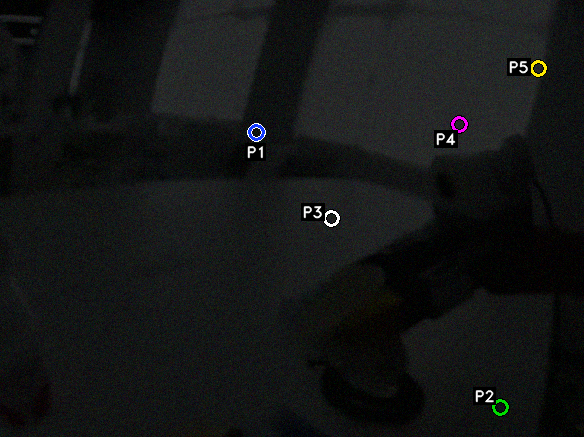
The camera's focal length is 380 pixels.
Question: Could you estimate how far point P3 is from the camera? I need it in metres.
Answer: 1.11 m

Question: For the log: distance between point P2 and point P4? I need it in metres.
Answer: 2.31 m

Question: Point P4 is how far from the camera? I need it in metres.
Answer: 2.32 m

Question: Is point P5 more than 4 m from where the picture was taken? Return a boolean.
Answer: false

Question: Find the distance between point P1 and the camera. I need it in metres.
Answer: 3.34 m

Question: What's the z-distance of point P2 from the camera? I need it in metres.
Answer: 0.34 m

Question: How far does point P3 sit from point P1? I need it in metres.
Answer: 2.40 m

